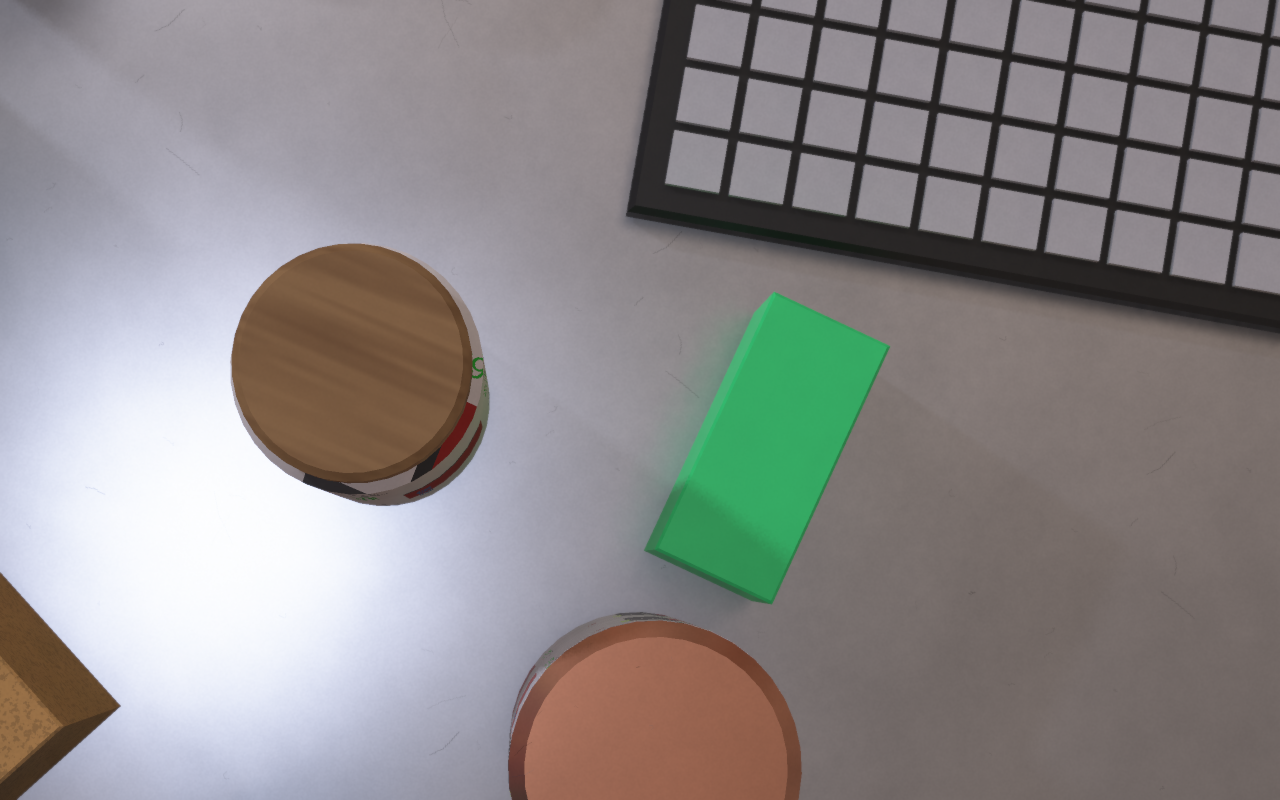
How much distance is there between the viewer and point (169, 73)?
72.0cm

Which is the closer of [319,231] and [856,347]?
[856,347]

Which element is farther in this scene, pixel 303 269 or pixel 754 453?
pixel 754 453

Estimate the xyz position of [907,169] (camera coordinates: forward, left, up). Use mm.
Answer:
(715, -79, 68)

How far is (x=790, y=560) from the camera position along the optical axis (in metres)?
0.66

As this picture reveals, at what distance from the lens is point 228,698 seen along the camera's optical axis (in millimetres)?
708

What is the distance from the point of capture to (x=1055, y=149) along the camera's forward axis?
0.72 meters

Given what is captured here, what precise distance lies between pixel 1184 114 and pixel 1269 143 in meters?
0.03

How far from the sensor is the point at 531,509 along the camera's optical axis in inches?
28.20

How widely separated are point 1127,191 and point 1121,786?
0.580 ft

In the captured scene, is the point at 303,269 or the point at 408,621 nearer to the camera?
the point at 303,269

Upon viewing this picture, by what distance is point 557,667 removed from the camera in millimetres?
607

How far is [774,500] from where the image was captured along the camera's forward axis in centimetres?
66.1

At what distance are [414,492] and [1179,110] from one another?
25.6 centimetres

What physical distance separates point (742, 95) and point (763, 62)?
0.038 feet

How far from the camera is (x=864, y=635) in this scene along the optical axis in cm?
71.9

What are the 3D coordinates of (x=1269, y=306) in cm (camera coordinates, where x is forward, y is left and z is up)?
(71.7, -18.7, 2.8)
